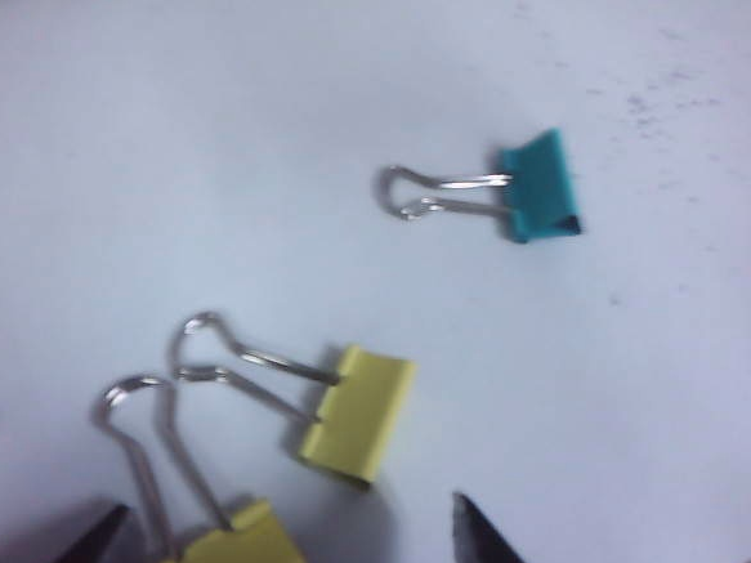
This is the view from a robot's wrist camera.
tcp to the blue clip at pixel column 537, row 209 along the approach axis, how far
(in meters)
about 0.058 m
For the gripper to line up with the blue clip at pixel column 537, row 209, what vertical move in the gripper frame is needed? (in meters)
up by 0.032 m
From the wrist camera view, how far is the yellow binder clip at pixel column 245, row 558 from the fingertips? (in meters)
about 0.009 m
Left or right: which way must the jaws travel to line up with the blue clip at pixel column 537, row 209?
right
